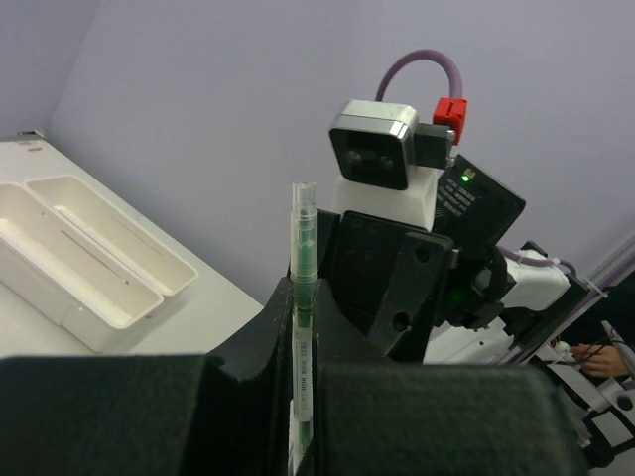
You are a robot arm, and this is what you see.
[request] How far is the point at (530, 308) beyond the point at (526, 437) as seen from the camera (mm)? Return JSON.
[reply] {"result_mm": 439}
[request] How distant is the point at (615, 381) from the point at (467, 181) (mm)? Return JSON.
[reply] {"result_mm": 698}
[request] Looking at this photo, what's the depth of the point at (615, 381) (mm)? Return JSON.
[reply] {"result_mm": 701}
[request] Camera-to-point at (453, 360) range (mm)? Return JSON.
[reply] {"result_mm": 497}
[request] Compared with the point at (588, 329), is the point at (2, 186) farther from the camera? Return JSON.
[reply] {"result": false}
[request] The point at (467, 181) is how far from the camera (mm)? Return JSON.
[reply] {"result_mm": 250}
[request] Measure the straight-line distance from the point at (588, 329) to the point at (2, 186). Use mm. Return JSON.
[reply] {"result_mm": 1009}
